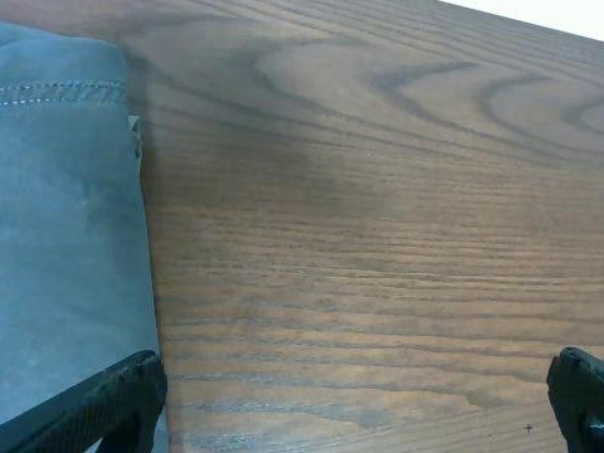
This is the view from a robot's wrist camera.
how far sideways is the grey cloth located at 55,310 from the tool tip left by 14.3 cm
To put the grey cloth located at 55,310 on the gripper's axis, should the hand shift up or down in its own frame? down
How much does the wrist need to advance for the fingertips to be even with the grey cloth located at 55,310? 8.3 cm
